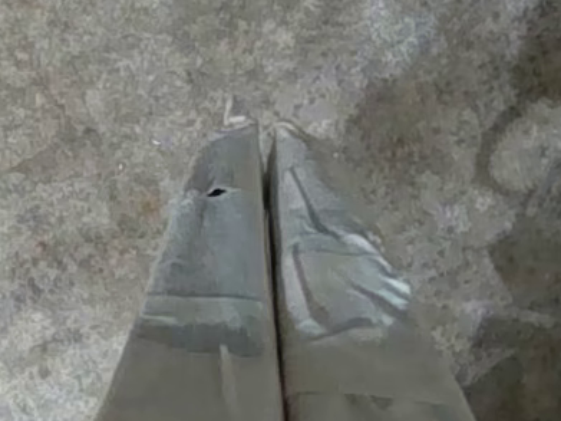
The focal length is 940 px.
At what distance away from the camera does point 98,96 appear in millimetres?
471

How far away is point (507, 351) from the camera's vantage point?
0.525 meters

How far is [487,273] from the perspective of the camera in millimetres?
511

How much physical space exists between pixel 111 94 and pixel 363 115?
0.130 meters

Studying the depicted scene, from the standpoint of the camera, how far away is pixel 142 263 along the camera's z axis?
496 mm

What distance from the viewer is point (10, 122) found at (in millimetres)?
471

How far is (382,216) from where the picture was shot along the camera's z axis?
0.499 metres

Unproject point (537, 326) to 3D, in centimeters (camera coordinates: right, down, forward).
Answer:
(13.6, 6.3, 52.2)

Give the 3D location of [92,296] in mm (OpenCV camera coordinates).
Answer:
(-104, 47, 499)

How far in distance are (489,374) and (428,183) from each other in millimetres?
115

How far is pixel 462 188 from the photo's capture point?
0.498 m

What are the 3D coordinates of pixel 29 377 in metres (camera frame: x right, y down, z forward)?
(-0.142, 0.093, 0.509)

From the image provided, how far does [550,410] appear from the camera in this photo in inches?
21.10

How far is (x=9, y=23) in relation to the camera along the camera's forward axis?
457 mm
